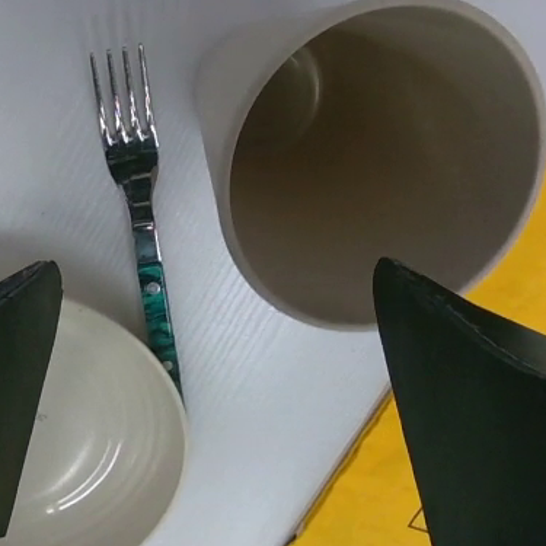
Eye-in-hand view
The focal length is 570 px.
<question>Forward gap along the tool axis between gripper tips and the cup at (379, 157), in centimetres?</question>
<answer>7 centimetres more.</answer>
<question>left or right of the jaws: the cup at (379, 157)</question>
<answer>From what I can see, right.</answer>
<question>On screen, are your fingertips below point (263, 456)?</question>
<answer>No.</answer>
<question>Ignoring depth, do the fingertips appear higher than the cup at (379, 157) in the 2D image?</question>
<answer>No.</answer>
